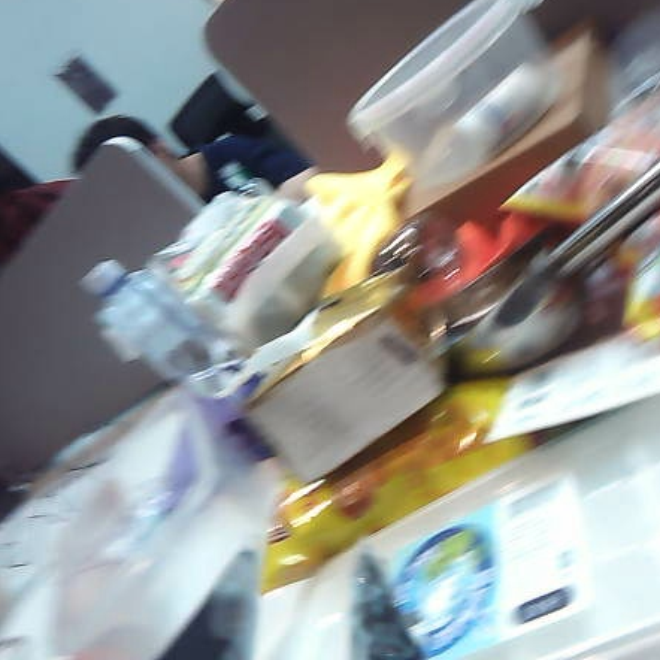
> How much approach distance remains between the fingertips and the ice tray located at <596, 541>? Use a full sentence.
Along where the gripper points, the separation between its tips and the ice tray located at <596, 541> is 11.1 centimeters.
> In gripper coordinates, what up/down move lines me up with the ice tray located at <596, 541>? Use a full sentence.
The up/down offset of the ice tray located at <596, 541> from the tool axis, in the end effector's frame, is 12.9 centimeters down.
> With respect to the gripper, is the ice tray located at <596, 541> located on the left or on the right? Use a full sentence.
To bring the tool in line with the ice tray located at <596, 541>, nudge it right.
